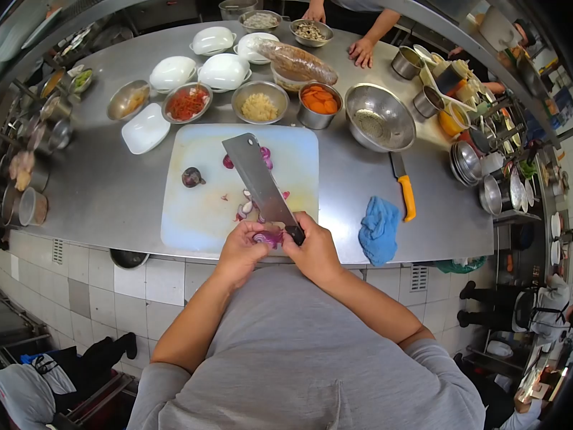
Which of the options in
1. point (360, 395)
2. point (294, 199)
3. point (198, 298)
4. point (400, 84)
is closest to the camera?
point (360, 395)

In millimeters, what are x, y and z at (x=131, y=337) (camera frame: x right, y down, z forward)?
(-1154, 935, 1172)

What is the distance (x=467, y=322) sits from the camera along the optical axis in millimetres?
1530

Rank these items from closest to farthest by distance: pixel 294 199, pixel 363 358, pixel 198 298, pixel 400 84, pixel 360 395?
pixel 360 395, pixel 363 358, pixel 198 298, pixel 294 199, pixel 400 84

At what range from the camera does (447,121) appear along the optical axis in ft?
2.225

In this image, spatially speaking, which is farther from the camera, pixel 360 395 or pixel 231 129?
pixel 231 129

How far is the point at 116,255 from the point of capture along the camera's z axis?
1.253 metres

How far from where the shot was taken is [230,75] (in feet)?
1.812

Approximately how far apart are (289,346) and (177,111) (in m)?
0.654

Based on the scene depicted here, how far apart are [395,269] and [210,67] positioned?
169.6cm

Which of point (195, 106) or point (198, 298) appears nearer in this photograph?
point (198, 298)

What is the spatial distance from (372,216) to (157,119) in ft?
2.218

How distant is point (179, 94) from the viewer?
1.797ft

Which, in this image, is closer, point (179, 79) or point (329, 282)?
point (329, 282)

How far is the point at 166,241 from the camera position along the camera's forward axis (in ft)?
1.601

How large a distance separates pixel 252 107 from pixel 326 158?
267 mm

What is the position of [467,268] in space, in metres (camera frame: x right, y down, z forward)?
(1.181, 0.335, 1.039)

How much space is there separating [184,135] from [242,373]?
0.575m

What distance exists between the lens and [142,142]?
50.9cm

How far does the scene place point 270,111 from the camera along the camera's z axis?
1.922ft

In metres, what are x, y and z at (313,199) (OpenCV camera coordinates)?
(0.066, -0.037, 0.544)

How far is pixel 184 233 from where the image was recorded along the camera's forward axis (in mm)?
495

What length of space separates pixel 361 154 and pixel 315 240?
0.406m
